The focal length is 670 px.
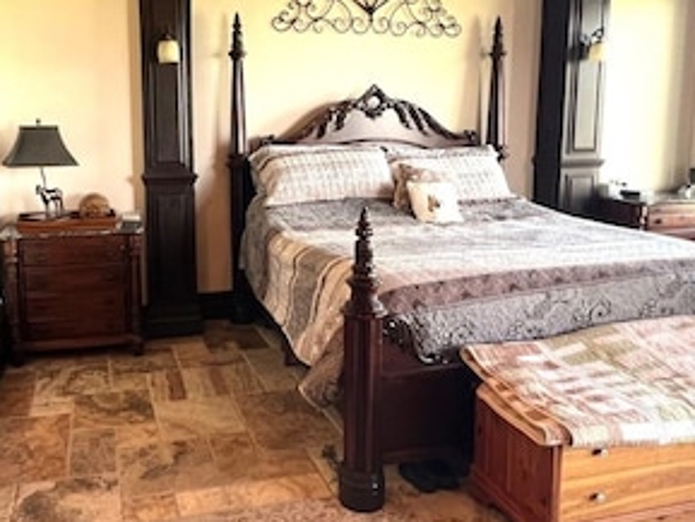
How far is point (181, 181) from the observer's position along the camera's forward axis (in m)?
3.78

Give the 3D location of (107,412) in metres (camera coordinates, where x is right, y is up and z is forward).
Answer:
(-1.10, -0.68, 2.93)

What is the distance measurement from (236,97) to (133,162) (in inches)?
29.5

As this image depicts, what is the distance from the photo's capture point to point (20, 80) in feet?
11.1

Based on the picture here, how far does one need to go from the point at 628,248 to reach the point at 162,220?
237cm

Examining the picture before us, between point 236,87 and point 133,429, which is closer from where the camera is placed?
point 133,429

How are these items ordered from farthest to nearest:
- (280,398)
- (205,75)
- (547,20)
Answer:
(547,20), (205,75), (280,398)

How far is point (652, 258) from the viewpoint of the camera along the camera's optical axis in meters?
2.84

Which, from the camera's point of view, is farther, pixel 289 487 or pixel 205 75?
pixel 205 75

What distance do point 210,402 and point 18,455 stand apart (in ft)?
2.90

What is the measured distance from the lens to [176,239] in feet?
12.6

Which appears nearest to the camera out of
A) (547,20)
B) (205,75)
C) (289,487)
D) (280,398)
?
(289,487)

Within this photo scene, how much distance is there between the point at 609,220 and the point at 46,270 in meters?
3.59

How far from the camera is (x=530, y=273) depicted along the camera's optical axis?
8.56 feet

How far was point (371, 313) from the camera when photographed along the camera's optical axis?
2.27m

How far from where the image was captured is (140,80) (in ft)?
11.9

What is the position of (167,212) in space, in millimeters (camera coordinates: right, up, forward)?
(-1085, 290, 3800)

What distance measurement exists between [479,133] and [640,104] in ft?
3.89

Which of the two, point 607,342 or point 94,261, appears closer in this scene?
point 607,342

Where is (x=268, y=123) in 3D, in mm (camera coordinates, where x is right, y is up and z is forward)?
(-524, 874, 4115)

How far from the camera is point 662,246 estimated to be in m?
3.15

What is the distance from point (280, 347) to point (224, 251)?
75 centimetres

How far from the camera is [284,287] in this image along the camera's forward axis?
10.2ft
